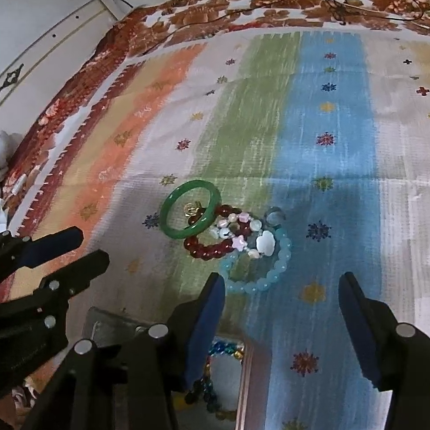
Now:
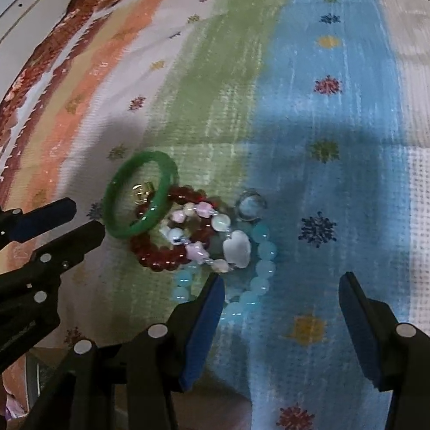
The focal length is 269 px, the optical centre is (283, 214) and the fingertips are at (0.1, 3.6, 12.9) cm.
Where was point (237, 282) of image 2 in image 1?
[264, 265]
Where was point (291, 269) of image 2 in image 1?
[301, 255]
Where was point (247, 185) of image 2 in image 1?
[271, 205]
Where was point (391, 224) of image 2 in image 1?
[367, 227]
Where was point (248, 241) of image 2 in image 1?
[273, 238]
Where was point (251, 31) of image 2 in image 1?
[271, 96]
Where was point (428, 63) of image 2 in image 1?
[397, 119]
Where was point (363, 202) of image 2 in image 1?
[349, 213]
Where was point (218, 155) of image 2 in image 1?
[250, 185]
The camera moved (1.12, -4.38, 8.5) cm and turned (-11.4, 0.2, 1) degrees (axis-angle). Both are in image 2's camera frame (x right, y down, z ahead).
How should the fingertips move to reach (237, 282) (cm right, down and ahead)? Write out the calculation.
In image 1: (264, 265)
Lens distortion: small
Corrected for the turn = (264, 265) rotated by (11.4, -0.2, -1) degrees = (264, 211)
Shift in y = 211 - 282 = -71 px
Pixels from centre = 211 - 214 = -3 px
Depth = (focal length * move down - pixels from centre * move ahead) / shift = (269 * (-4.38) - (-3) * 8.5) / (-71) = (-1178.22 - (-25.5)) / (-71) = -1152.72 / (-71) = 16.2 cm
Right of the camera: about -2.9 cm
Down from the camera: about 4.2 cm
Offset = (right, down, depth) - fingertips = (-2.9, 4.2, 16.2) - (0.1, 3.6, 12.9) = (-3.0, 0.6, 3.3) cm
Is that point where the fingertips would close? no
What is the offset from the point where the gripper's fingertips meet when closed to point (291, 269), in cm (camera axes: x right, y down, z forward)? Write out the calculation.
In image 1: (301, 255)
Lens distortion: small
Corrected for the turn = (301, 255) rotated by (11.4, -0.2, -1) degrees = (300, 201)
Shift in y = 201 - 269 = -68 px
Pixels from centre = 201 - 214 = -13 px
Depth = (focal length * move down - pixels from centre * move ahead) / shift = (269 * (-4.38) - (-13) * 8.5) / (-68) = (-1178.22 - (-110.5)) / (-68) = -1067.72 / (-68) = 15.7 cm
Right of the camera = (x - centre x) * depth / focal length = (291 - 283) * 15.7 / 269 = 0.5 cm
Down from the camera = (y - centre y) * depth / focal length = (269 - 214) * 15.7 / 269 = 3.2 cm
Offset = (right, down, depth) - fingertips = (0.5, 3.2, 15.7) - (0.1, 3.6, 12.9) = (0.4, -0.4, 2.8) cm
Is that point where the fingertips would close? no
